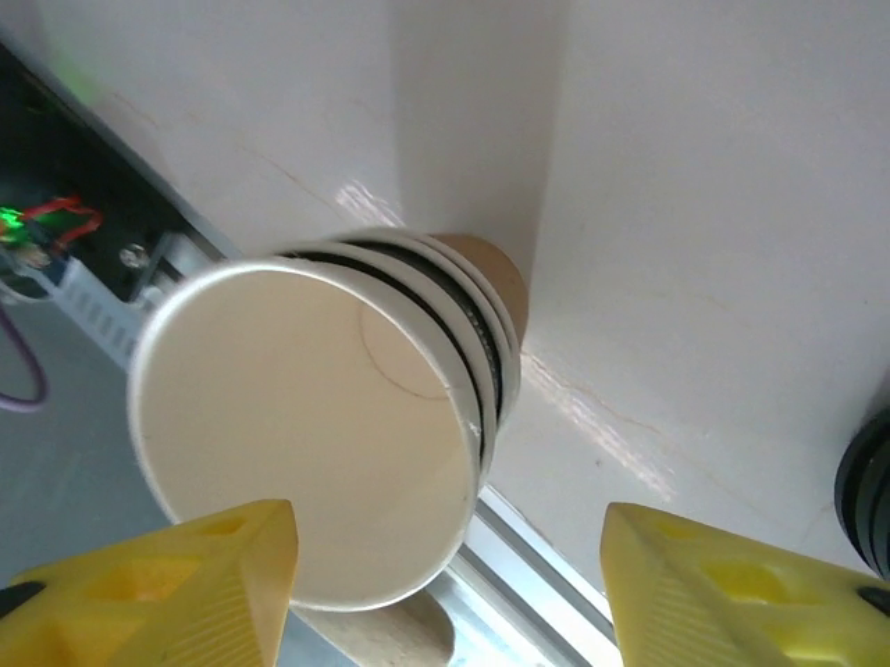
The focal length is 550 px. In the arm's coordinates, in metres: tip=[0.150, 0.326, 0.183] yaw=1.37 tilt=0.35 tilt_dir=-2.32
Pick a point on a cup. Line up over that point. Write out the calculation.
Cup: pixel (327, 417)
Where the gripper would land: (486, 457)
Error right in the image ≈ -0.070 m
Error up in the image ≈ -0.024 m, ignoring height (the point only appears above the landing spot because of the viewpoint)
Image right, in the arm's axes = (cos(yaw), sin(yaw)) = (cos(1.37), sin(1.37)) = (0.199, 0.980)
Image up, in the arm's axes = (-sin(yaw), cos(yaw)) = (-0.980, 0.199)
Move = error right * image right + error up * image up = -0.070 * (0.199, 0.980) + (-0.024) * (-0.980, 0.199) = (0.010, -0.073) m
Target = tip + move = (0.150, 0.326) + (0.010, -0.073) = (0.160, 0.253) m
Length of the move = sqrt(0.010^2 + (-0.073)^2) = 0.074 m
Already lined up (within 0.02 m)? 0.074 >= 0.02, so no
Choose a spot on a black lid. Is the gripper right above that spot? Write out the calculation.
Black lid: pixel (869, 493)
Where the gripper would land: (486, 457)
Error right in the image ≈ 0.116 m
Error up in the image ≈ -0.049 m
Image right, in the arm's axes = (cos(yaw), sin(yaw)) = (cos(1.37), sin(1.37)) = (0.199, 0.980)
Image up, in the arm's axes = (-sin(yaw), cos(yaw)) = (-0.980, 0.199)
Move = error right * image right + error up * image up = 0.116 * (0.199, 0.980) + (-0.049) * (-0.980, 0.199) = (0.071, 0.104) m
Target = tip + move = (0.150, 0.326) + (0.071, 0.104) = (0.221, 0.430) m
Length of the move = sqrt(0.071^2 + 0.104^2) = 0.126 m
Lined up (within 0.02 m)? 0.126 >= 0.02, so no
